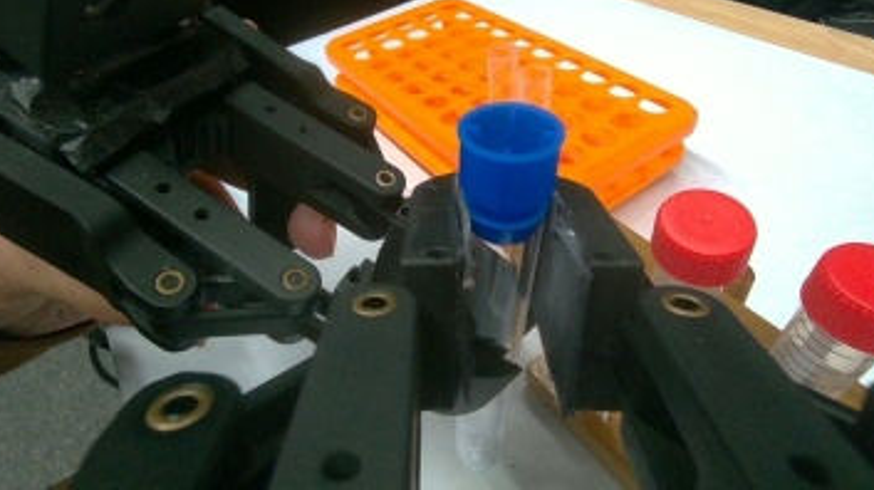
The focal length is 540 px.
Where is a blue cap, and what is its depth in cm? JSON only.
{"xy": [513, 134], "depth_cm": 7.3}
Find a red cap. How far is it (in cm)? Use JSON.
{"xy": [872, 298], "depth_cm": 9.9}
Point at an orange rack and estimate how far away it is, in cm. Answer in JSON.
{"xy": [407, 60], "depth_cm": 37.3}
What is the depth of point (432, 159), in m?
0.329
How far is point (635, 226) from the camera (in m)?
0.296
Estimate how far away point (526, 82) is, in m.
0.236
